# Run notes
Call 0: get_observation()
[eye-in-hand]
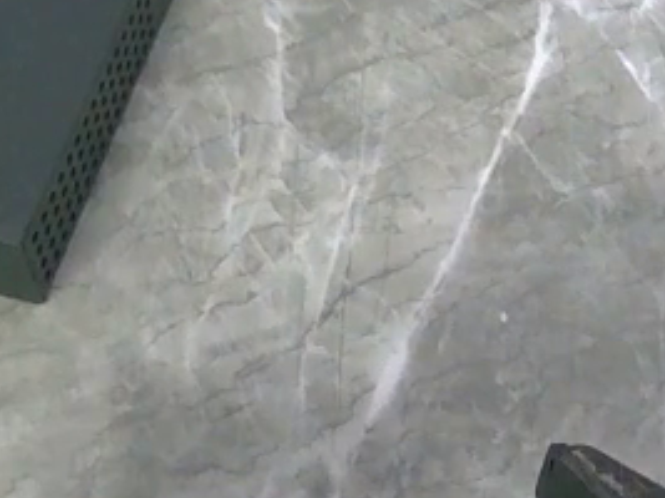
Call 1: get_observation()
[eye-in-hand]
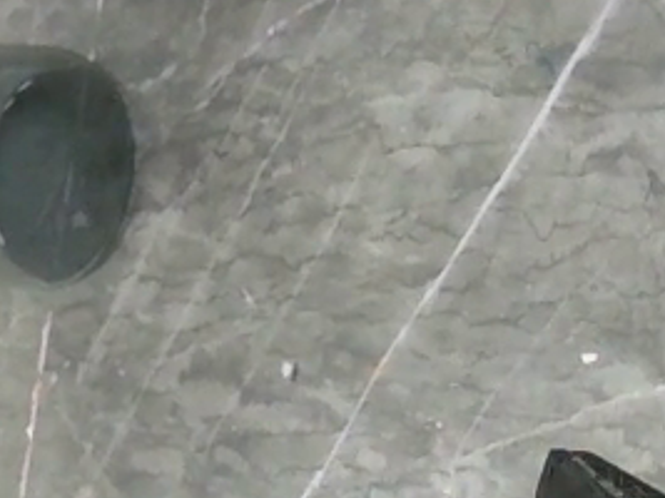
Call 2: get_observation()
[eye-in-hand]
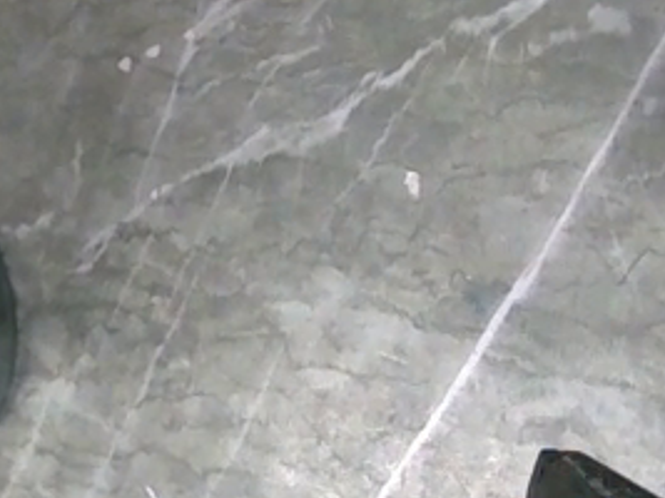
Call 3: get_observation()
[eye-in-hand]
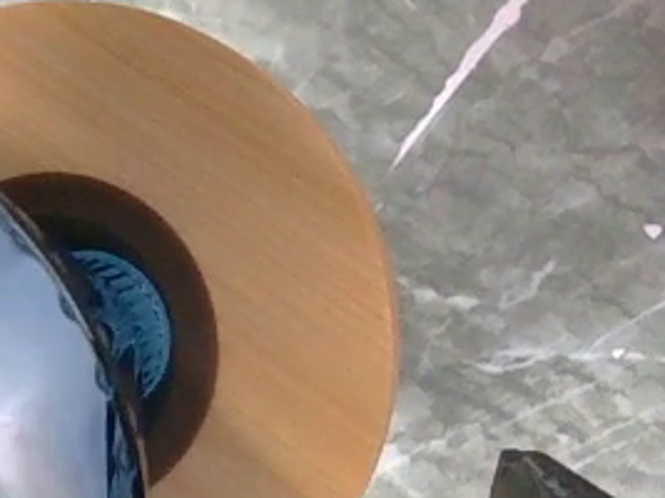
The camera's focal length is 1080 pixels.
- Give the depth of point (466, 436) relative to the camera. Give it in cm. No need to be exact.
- 32 centimeters.
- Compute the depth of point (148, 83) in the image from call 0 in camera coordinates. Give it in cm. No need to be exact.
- 26 centimeters.
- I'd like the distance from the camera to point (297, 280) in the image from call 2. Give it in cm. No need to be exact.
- 27 centimeters.
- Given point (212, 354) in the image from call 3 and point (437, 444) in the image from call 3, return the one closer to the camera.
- Point (212, 354) in the image from call 3.
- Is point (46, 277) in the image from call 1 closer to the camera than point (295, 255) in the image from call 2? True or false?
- False.
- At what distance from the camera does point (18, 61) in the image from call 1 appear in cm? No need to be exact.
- 37 centimeters.
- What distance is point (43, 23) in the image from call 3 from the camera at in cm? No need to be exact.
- 19 centimeters.
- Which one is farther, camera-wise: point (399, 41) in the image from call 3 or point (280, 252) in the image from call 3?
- Point (399, 41) in the image from call 3.
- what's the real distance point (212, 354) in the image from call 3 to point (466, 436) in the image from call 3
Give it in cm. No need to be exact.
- 15 centimeters.
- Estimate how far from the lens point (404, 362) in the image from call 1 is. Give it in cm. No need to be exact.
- 32 centimeters.
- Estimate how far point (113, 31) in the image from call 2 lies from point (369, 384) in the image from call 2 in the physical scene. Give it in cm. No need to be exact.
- 12 centimeters.
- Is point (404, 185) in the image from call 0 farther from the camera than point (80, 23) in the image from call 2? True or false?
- False.
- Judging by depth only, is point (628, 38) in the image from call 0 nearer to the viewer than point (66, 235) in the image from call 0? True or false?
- False.
